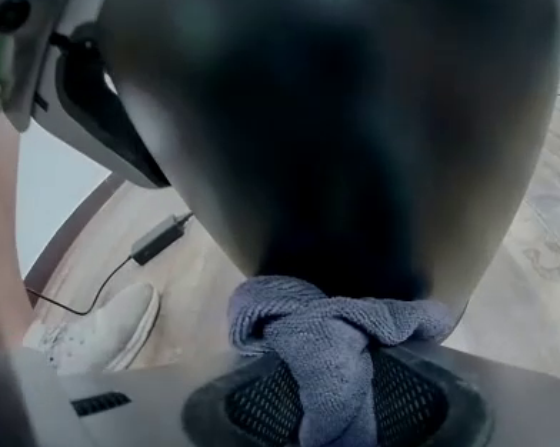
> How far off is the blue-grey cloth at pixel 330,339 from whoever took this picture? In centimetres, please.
About 7.1 cm
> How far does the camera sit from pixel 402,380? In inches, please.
About 2.3 in
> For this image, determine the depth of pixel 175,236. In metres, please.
About 0.446 m
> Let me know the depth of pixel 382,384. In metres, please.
About 0.070 m
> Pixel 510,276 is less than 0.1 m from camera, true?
No
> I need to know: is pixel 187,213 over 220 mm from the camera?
Yes
